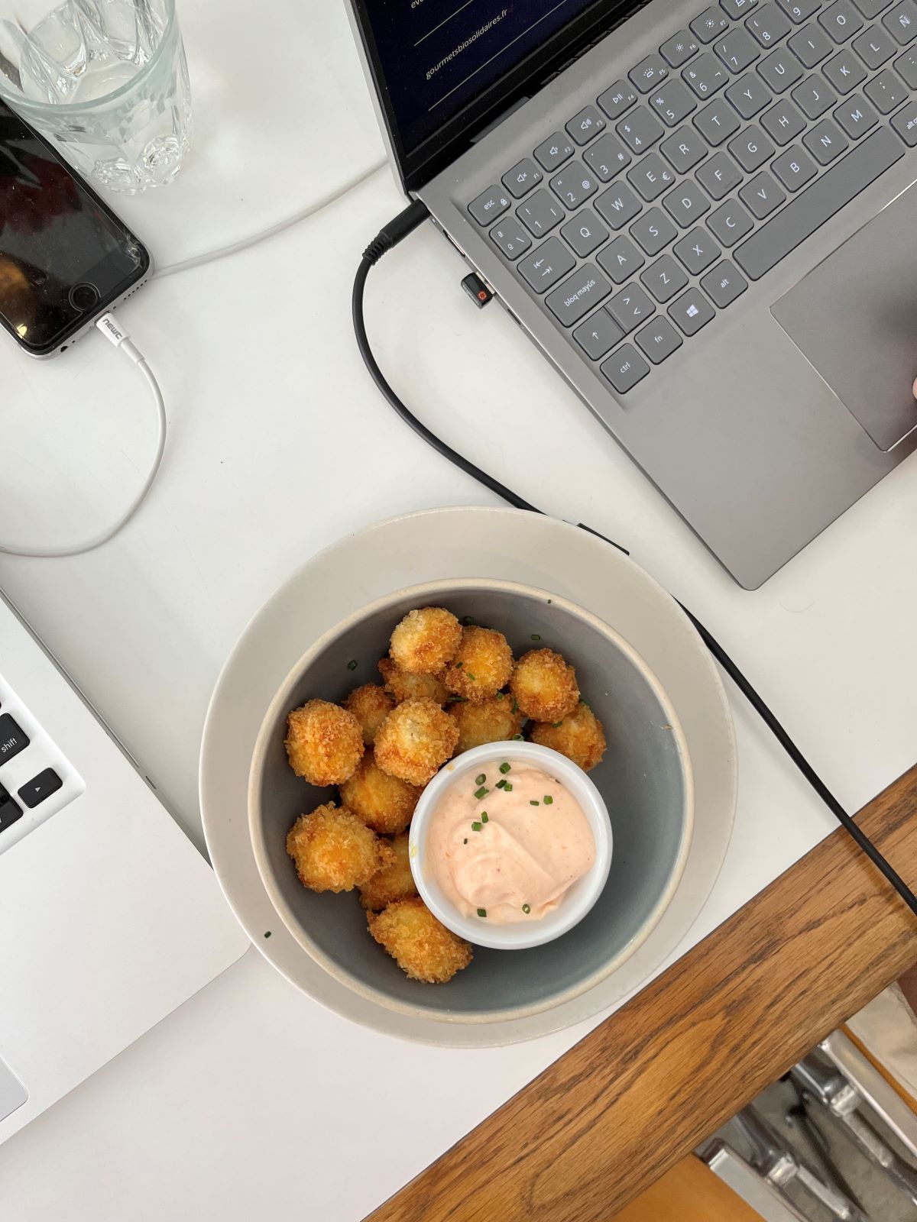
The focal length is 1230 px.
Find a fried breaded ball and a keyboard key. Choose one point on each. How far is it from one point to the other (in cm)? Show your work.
Fried breaded ball: at (335, 849), depth ~ 47.9 cm
Keyboard key: at (818, 203), depth ~ 53.0 cm
Gap in the image plane ~ 33.7 cm
Depth gap = 53.0 - 47.9 = 5.1 cm
Distance = sqrt(gap in the image plane**2 + depth gap**2) = sqrt(33.7**2 + 5.1**2) = 34.1 cm
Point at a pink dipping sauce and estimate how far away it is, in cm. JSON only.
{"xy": [507, 843], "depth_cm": 46.8}
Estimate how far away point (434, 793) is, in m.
0.474
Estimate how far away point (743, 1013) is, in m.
0.534
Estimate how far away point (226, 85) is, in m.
0.547
